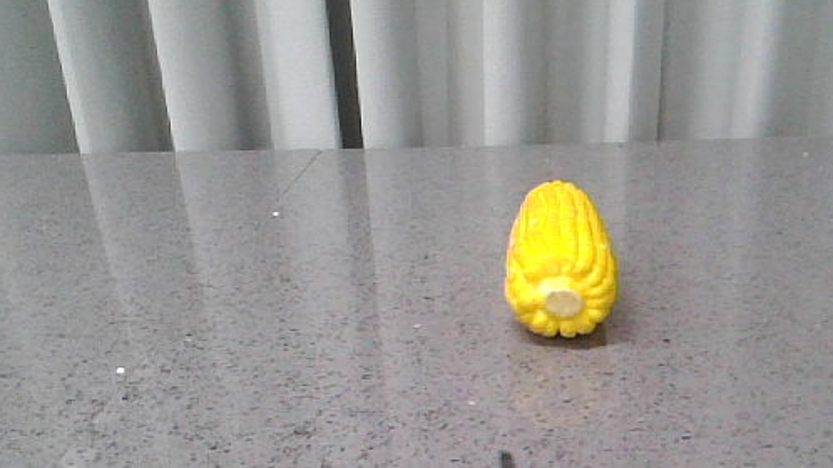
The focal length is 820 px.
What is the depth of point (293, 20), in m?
0.719
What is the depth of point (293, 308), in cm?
41.9
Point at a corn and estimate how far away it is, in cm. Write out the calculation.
Location: (561, 261)
Edge pixels: (505, 257), (616, 262)
Apparent size = sqrt((616 - 505)**2 + (262 - 257)**2) = 111 px
Actual size ~ 5.1 cm
Distance = focal length * actual size / apparent size = 820 * 5.1 / 111 = 37.7 cm
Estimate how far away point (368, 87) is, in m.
0.742
